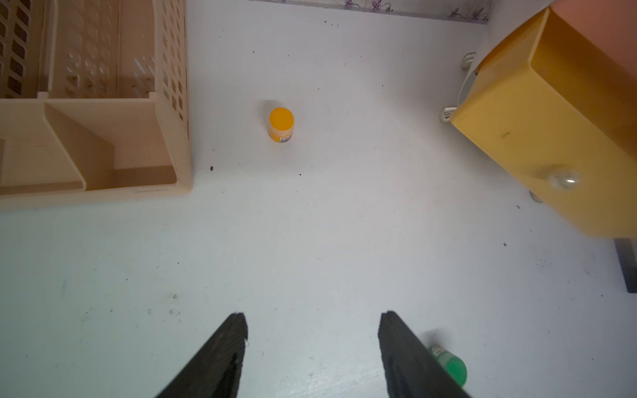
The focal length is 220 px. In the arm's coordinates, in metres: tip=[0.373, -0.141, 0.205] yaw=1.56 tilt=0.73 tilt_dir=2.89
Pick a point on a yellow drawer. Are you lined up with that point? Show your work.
Yellow drawer: at (547, 112)
Going straight down, the gripper lands at: (282, 276)
Error right in the picture ≈ 0.213 m
Error up in the picture ≈ 0.136 m
Picture right, in the arm's axes = (cos(yaw), sin(yaw)) = (cos(1.56), sin(1.56)) = (0.011, 1.000)
Picture up, in the arm's axes = (-sin(yaw), cos(yaw)) = (-1.000, 0.011)
Move = error right × picture right + error up × picture up = 0.213 × (0.011, 1.000) + 0.136 × (-1.000, 0.011) = (-0.134, 0.214) m
Target = tip + move = (0.373, -0.141) + (-0.134, 0.214) = (0.239, 0.073) m
Length of the move = √((-0.134)² + 0.214²) = 0.252 m
Lined up (within 0.02 m)? 0.252 ≥ 0.02, so no
